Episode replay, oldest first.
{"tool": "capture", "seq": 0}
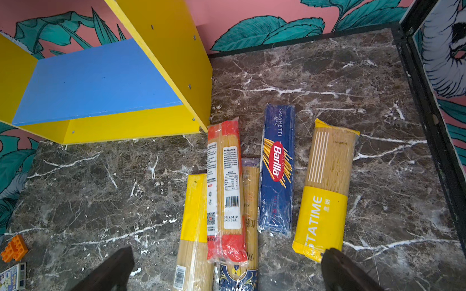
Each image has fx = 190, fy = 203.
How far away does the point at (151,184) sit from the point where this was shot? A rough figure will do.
The point at (151,184) sits about 50 cm away.
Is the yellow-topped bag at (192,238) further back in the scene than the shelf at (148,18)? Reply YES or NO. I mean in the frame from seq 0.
YES.
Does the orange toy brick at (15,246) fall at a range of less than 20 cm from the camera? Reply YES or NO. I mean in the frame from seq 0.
NO.
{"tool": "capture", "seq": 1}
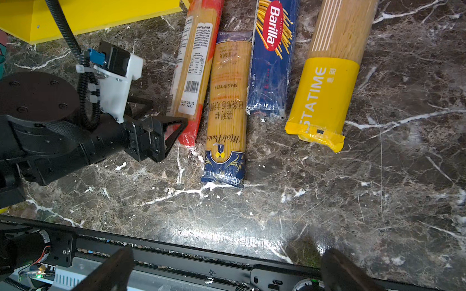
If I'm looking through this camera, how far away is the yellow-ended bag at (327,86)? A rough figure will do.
It's roughly 30 cm from the lens.
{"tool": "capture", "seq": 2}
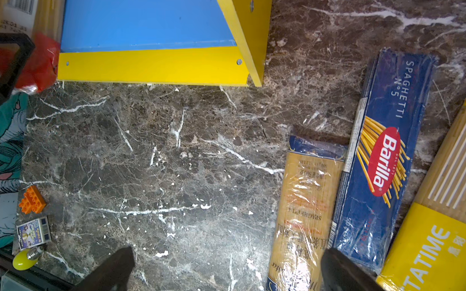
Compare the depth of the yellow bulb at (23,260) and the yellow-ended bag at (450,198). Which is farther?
The yellow bulb, it's more distant.
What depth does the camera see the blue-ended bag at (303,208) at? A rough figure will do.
28 cm, roughly.
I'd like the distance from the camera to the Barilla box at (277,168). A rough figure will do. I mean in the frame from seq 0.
Close to 40 cm.
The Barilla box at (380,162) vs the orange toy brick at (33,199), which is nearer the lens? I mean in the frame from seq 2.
It looks like the Barilla box is nearer.
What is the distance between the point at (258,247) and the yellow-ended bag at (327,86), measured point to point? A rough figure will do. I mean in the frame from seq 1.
Straight line: 27 cm.
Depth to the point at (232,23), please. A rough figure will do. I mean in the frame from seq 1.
Maybe 38 cm.
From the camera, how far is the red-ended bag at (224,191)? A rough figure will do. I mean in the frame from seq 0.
The red-ended bag at (224,191) sits about 40 cm away.
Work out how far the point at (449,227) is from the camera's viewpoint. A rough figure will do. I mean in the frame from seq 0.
Its depth is about 35 cm.
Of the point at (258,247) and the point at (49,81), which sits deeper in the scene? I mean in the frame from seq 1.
It would be the point at (258,247).
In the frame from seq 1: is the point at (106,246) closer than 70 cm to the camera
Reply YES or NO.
YES.
